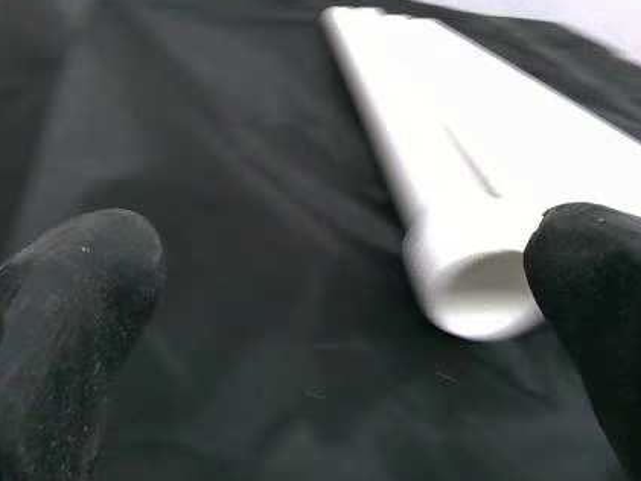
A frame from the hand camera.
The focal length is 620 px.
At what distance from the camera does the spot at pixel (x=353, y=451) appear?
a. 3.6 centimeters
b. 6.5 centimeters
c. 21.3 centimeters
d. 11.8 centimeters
c. 21.3 centimeters
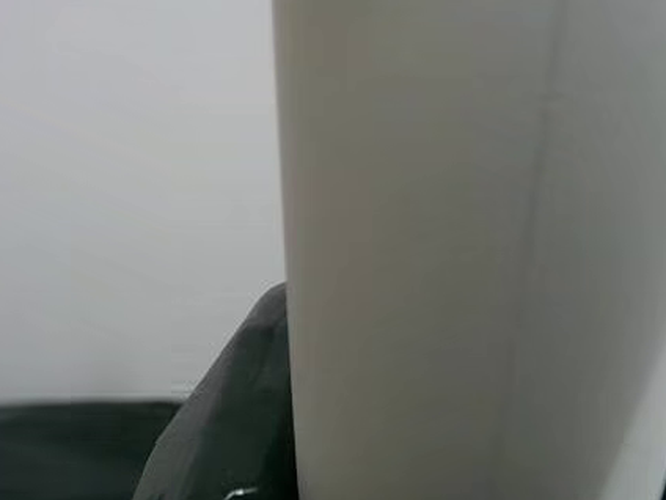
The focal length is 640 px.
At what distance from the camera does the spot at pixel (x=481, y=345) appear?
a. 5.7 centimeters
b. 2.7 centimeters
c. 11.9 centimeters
a. 5.7 centimeters
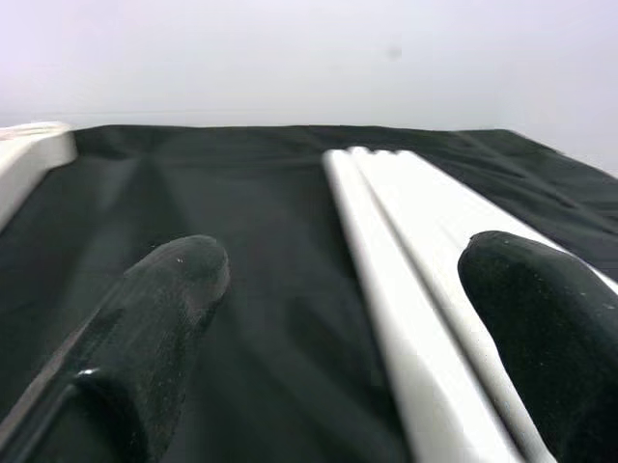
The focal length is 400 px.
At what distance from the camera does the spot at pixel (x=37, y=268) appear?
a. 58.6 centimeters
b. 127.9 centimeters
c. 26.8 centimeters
c. 26.8 centimeters
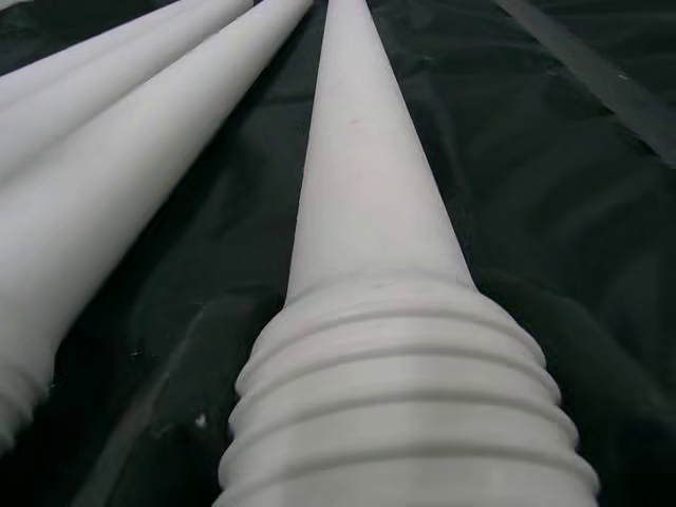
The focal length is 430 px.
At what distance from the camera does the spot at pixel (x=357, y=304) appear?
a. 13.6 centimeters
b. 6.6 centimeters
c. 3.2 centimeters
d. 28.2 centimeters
b. 6.6 centimeters
